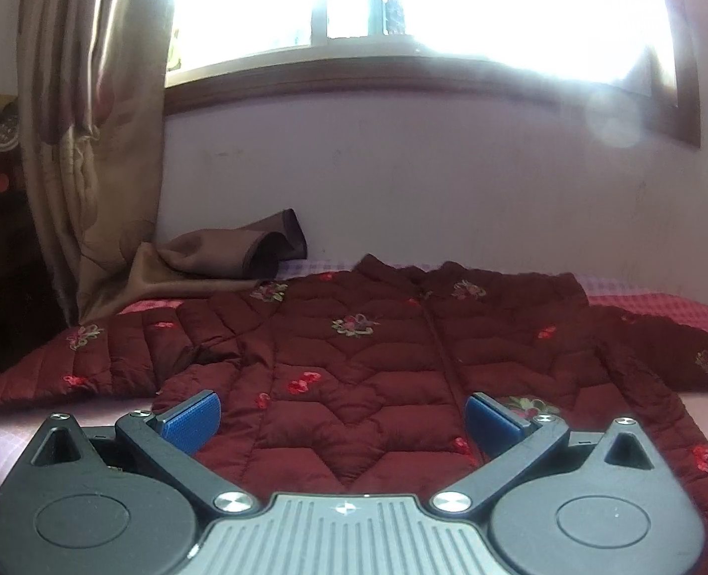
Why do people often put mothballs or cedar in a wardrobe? They help keep away moths whose larvae can eat holes in clothes.
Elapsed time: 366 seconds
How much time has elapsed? 366 seconds have elapsed.
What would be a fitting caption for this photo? A quilted jacket with embroidered flowers lies spread out beneath a bright window.
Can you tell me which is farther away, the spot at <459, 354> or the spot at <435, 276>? The spot at <435, 276>
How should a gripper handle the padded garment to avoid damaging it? Grasp a fold of the fabric gently and lift slowly, taking care not to snag the embroidery.
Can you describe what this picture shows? A gripper with blue pads faces a dark red quilted jacket laid flat in front of a pale wall, with a window above and a curtain on the left.
